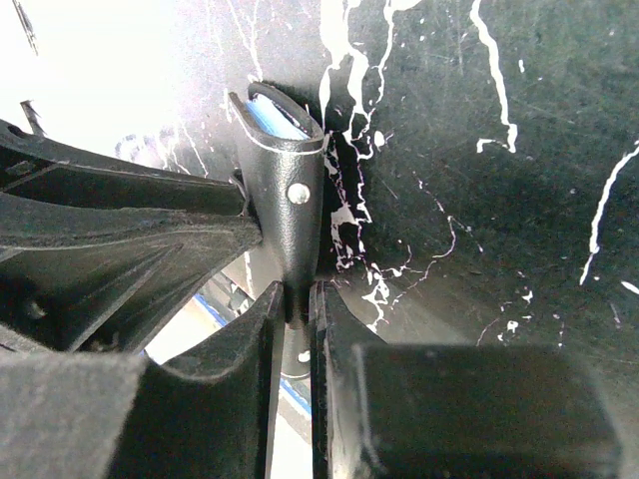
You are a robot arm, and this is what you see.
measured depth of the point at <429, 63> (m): 0.105
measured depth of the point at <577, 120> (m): 0.086
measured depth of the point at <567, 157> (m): 0.090
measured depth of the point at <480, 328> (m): 0.132
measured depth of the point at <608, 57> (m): 0.078
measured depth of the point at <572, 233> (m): 0.097
